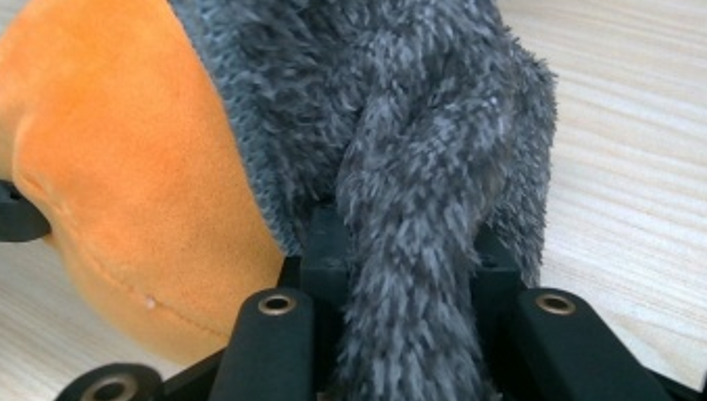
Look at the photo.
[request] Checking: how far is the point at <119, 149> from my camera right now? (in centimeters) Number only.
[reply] 10.6
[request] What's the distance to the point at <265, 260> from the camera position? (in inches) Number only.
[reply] 4.6
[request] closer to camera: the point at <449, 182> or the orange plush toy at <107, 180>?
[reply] point at <449, 182>
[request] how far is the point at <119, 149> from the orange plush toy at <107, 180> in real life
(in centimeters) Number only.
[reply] 0.8
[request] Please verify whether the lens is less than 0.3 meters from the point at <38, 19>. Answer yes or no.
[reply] yes
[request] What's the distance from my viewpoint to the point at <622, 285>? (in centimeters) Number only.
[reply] 18.0
